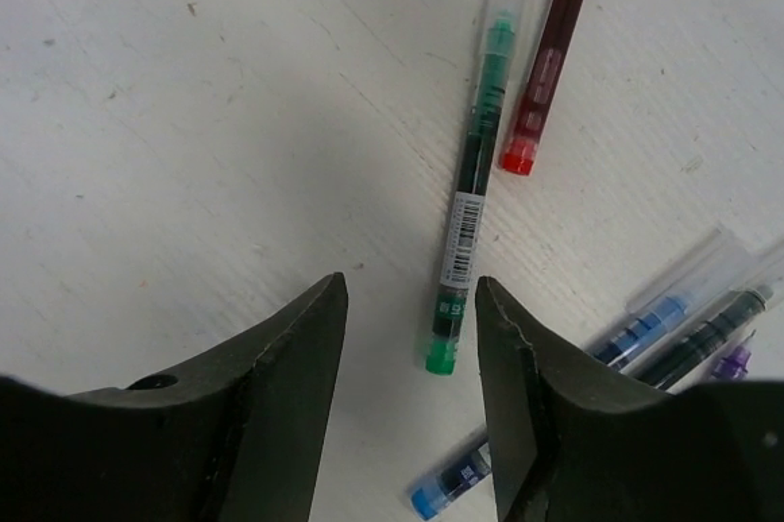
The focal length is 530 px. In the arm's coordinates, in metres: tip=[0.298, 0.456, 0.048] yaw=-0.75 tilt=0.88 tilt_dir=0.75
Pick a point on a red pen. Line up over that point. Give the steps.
Red pen: pixel (551, 47)
Going straight down, the gripper lands at: (406, 280)
Gap right in the picture ≈ 0.044 m
Gap up in the picture ≈ 0.074 m
Picture right, in the arm's axes = (cos(yaw), sin(yaw)) = (cos(-0.75), sin(-0.75)) = (0.732, -0.682)
Picture up, in the arm's axes = (-sin(yaw), cos(yaw)) = (0.682, 0.732)
Move = gap right × picture right + gap up × picture up = 0.044 × (0.732, -0.682) + 0.074 × (0.682, 0.732) = (0.083, 0.024) m
New position = tip + move = (0.298, 0.456) + (0.083, 0.024) = (0.381, 0.480) m
Length of the move = √(0.083² + 0.024²) = 0.086 m
Lined up already (within 0.02 m)? 0.086 ≥ 0.02, so no
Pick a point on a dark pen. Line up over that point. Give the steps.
Dark pen: pixel (715, 324)
Going straight down, the gripper lands at: (406, 280)
Gap right in the picture ≈ 0.108 m
Gap up in the picture ≈ -0.016 m
Picture right, in the arm's axes = (cos(yaw), sin(yaw)) = (cos(-0.75), sin(-0.75)) = (0.732, -0.682)
Picture up, in the arm's axes = (-sin(yaw), cos(yaw)) = (0.682, 0.732)
Move = gap right × picture right + gap up × picture up = 0.108 × (0.732, -0.682) + (-0.016) × (0.682, 0.732) = (0.068, -0.085) m
New position = tip + move = (0.298, 0.456) + (0.068, -0.085) = (0.366, 0.371) m
Length of the move = √(0.068² + (-0.085)²) = 0.109 m
Lined up already (within 0.02 m)? 0.109 ≥ 0.02, so no
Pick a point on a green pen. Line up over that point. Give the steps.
Green pen: pixel (466, 235)
Going straight down, the gripper lands at: (406, 280)
Gap right in the picture ≈ 0.019 m
Gap up in the picture ≈ 0.015 m
Picture right, in the arm's axes = (cos(yaw), sin(yaw)) = (cos(-0.75), sin(-0.75)) = (0.732, -0.682)
Picture up, in the arm's axes = (-sin(yaw), cos(yaw)) = (0.682, 0.732)
Move = gap right × picture right + gap up × picture up = 0.019 × (0.732, -0.682) + 0.015 × (0.682, 0.732) = (0.024, -0.002) m
New position = tip + move = (0.298, 0.456) + (0.024, -0.002) = (0.322, 0.454) m
Length of the move = √(0.024² + (-0.002)²) = 0.024 m
Lined up already (within 0.02 m)? 0.024 ≥ 0.02, so no
